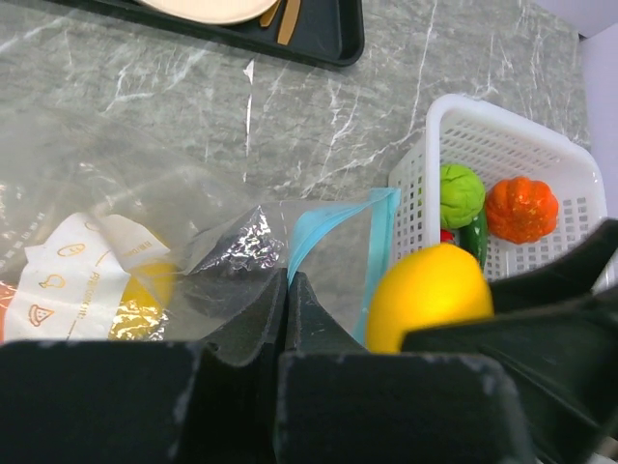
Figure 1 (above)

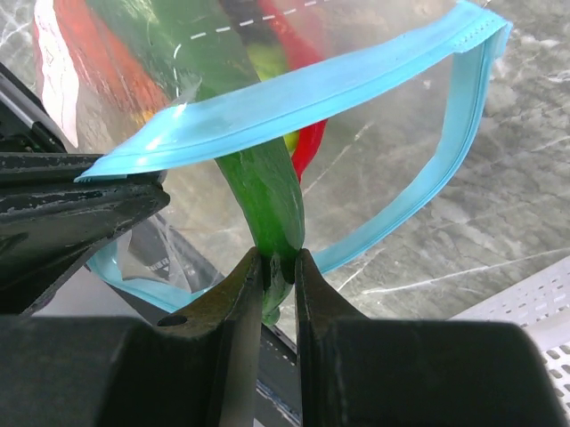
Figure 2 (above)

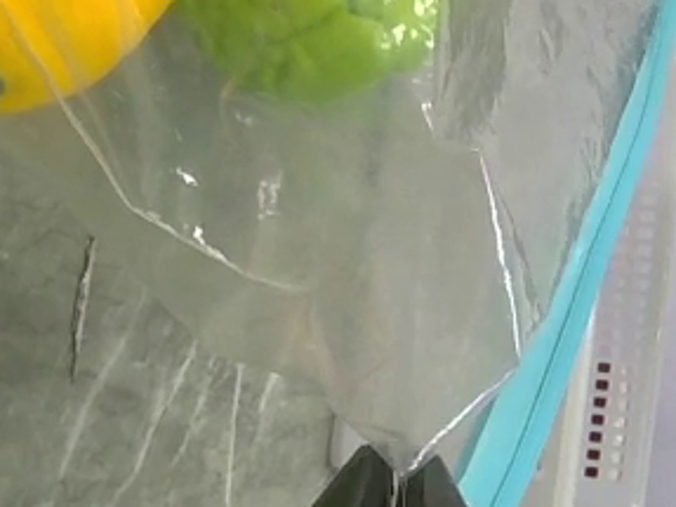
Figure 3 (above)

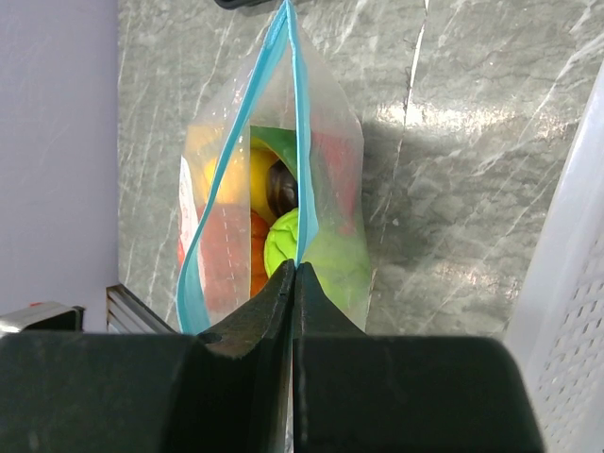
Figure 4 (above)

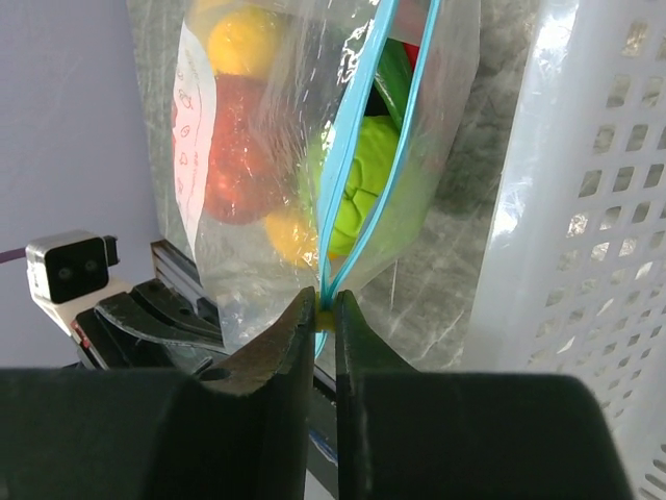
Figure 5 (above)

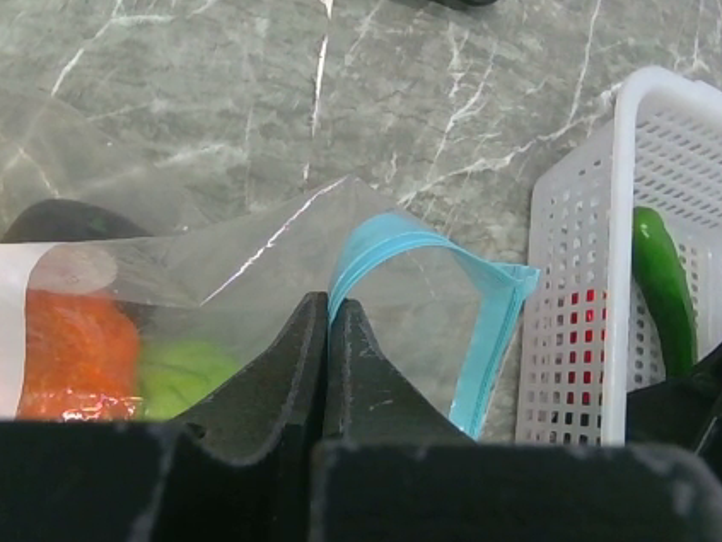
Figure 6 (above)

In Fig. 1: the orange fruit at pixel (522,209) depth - 40.6 centimeters
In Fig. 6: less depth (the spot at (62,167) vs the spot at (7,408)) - the spot at (7,408)
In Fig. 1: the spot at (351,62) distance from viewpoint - 39.0 centimeters
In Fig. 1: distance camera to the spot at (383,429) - 2.9 centimeters
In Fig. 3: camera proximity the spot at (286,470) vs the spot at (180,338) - the spot at (180,338)
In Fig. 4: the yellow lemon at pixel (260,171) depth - 25.8 centimeters
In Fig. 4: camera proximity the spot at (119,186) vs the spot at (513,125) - the spot at (513,125)
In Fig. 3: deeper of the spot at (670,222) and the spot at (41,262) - the spot at (670,222)
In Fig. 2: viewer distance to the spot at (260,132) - 9.2 centimeters
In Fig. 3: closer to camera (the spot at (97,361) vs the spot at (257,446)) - the spot at (97,361)
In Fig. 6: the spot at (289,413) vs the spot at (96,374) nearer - the spot at (289,413)
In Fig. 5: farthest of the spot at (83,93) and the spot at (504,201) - the spot at (83,93)
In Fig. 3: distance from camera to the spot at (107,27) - 15.2 centimeters
